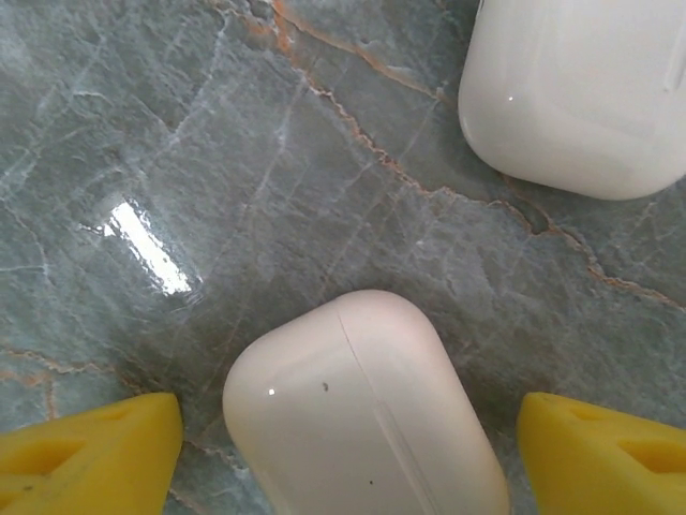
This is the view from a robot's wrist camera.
- Report the depth difference of the point at x=54, y=332 with respect to the point at x=636, y=115.
- 0.022 m.
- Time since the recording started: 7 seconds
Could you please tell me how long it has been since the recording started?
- 7 seconds
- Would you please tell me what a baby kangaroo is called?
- A baby kangaroo is called a joey.
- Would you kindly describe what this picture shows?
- Two glossy white rounded cases rest on a grey, marble-patterned surface with orange-brown veins, and one of them sits between two yellow gripper fingers.
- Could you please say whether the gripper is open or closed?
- The gripper is open.
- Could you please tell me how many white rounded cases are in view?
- Two cases
